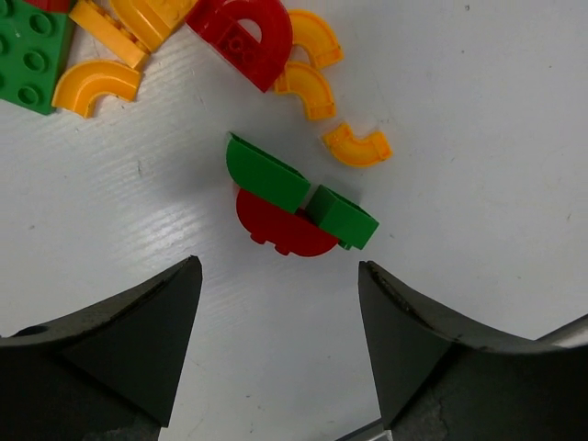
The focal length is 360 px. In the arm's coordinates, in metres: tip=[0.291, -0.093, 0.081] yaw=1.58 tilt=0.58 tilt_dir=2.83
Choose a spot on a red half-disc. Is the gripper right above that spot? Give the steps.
Red half-disc: at (285, 230)
Where the gripper would land: (265, 229)
Offset right in the image ≈ 0.011 m
Offset up in the image ≈ -0.001 m
Image right, in the arm's axes = (cos(yaw), sin(yaw)) = (cos(1.58), sin(1.58)) = (-0.009, 1.000)
Image up, in the arm's axes = (-sin(yaw), cos(yaw)) = (-1.000, -0.009)
Move = offset right × image right + offset up × image up = 0.011 × (-0.009, 1.000) + (-0.001) × (-1.000, -0.009) = (0.001, 0.011) m
New position = tip + move = (0.291, -0.093) + (0.001, 0.011) = (0.292, -0.082) m
Distance to move = √(0.001² + 0.011²) = 0.011 m
Lined up (within 0.02 m)? 0.011 < 0.02, so yes
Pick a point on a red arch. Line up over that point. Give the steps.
Red arch: at (243, 37)
Where the gripper would land: (265, 229)
Offset right in the image ≈ -0.007 m
Offset up in the image ≈ 0.093 m
Image right, in the arm's axes = (cos(yaw), sin(yaw)) = (cos(1.58), sin(1.58)) = (-0.009, 1.000)
Image up, in the arm's axes = (-sin(yaw), cos(yaw)) = (-1.000, -0.009)
Move = offset right × image right + offset up × image up = -0.007 × (-0.009, 1.000) + 0.093 × (-1.000, -0.009) = (-0.093, -0.008) m
New position = tip + move = (0.291, -0.093) + (-0.093, -0.008) = (0.198, -0.101) m
Distance to move = √((-0.093)² + (-0.008)²) = 0.093 m
Lined up before the move (within 0.02 m)? 0.093 ≥ 0.02, so no
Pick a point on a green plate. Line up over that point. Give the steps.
Green plate: at (32, 55)
Where the gripper would land: (265, 229)
Offset right in the image ≈ -0.100 m
Offset up in the image ≈ 0.083 m
Image right, in the arm's axes = (cos(yaw), sin(yaw)) = (cos(1.58), sin(1.58)) = (-0.009, 1.000)
Image up, in the arm's axes = (-sin(yaw), cos(yaw)) = (-1.000, -0.009)
Move = offset right × image right + offset up × image up = -0.100 × (-0.009, 1.000) + 0.083 × (-1.000, -0.009) = (-0.082, -0.101) m
New position = tip + move = (0.291, -0.093) + (-0.082, -0.101) = (0.209, -0.194) m
Distance to move = √((-0.082)² + (-0.101)²) = 0.130 m
Lined up before the move (within 0.02 m)? 0.130 ≥ 0.02, so no
